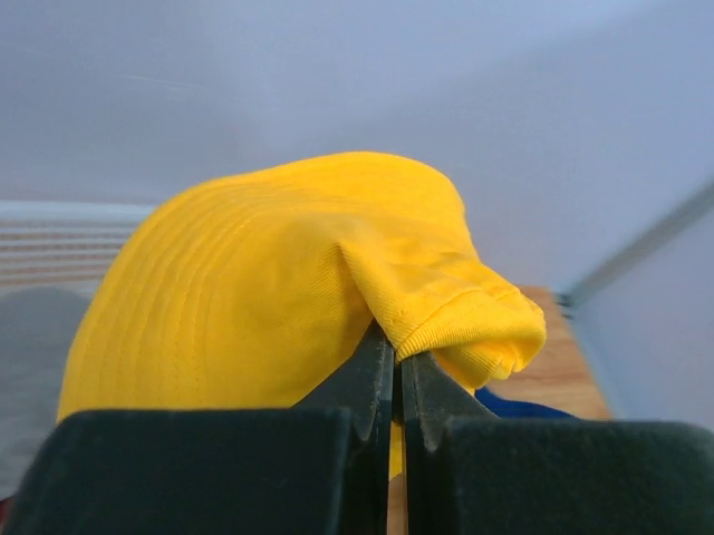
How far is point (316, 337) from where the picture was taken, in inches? 5.3 in
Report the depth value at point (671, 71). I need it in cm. 56.5 cm
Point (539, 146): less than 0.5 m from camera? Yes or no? no
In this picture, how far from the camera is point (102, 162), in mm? 508 mm
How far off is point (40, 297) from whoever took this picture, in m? 0.469 m
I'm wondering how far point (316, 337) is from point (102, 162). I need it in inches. 18.3 in
